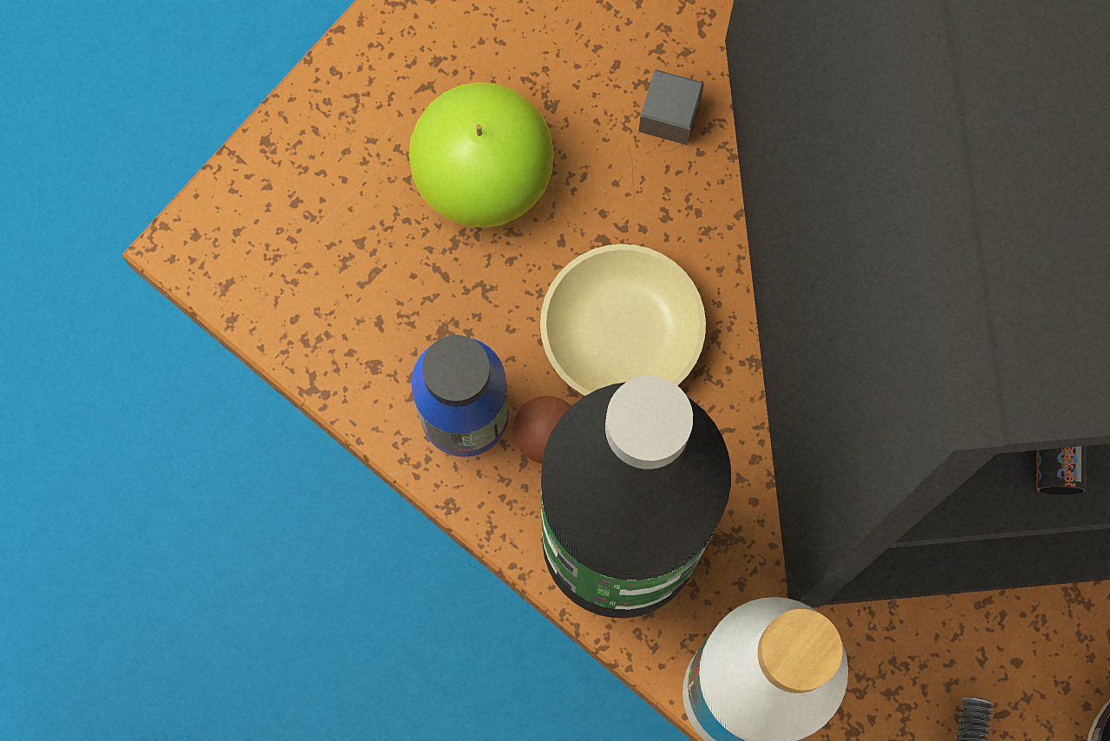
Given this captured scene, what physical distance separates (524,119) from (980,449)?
1.469 ft

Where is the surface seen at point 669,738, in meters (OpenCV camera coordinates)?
(0.096, 0.308, 1.776)

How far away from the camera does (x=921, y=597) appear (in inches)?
40.24

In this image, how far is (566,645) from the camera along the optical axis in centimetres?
179.3

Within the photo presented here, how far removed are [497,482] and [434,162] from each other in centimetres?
15.8

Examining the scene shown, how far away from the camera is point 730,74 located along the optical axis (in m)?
1.072

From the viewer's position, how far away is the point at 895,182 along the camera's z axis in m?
0.661

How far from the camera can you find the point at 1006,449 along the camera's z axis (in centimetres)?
61.8

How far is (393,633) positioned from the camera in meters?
1.795

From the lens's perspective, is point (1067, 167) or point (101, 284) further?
point (101, 284)

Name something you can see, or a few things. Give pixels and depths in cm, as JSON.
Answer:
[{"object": "block", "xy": [670, 107], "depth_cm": 104.9}]

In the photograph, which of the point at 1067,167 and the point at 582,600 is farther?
the point at 582,600

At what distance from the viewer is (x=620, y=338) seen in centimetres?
104.5

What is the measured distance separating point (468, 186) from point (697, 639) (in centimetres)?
24.2

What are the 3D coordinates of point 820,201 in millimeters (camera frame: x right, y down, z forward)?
(102, -65, 815)

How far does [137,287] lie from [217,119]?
16.8cm

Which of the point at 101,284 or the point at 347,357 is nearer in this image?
the point at 347,357

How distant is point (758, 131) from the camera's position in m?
0.983
